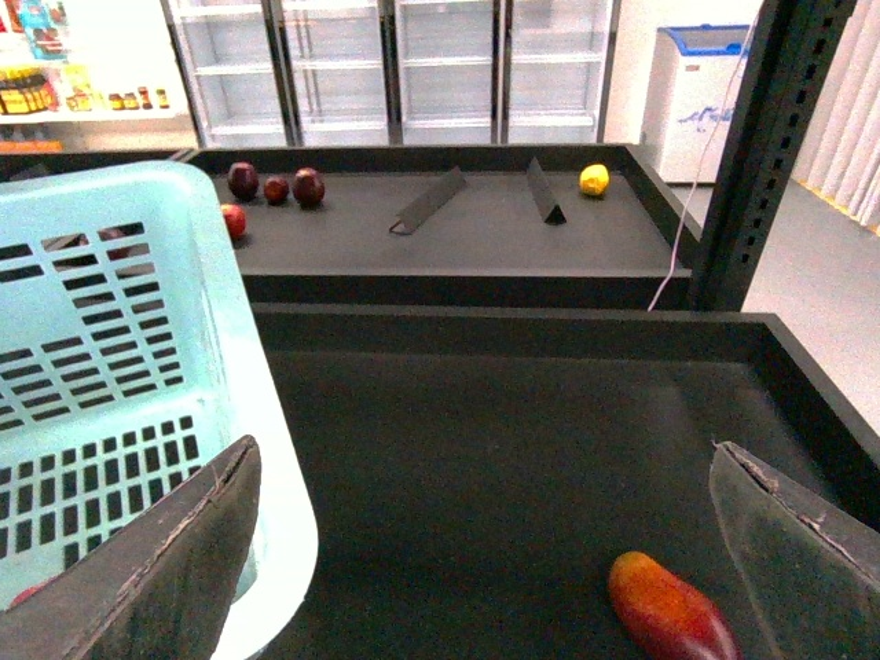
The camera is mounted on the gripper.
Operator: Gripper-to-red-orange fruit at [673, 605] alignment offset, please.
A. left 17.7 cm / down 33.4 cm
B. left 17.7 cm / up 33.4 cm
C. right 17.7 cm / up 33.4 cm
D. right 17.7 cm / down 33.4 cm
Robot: D
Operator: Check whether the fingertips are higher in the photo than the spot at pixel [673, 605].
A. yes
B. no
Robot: A
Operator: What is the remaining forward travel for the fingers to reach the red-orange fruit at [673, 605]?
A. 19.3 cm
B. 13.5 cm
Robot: A
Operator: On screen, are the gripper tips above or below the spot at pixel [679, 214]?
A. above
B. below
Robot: B
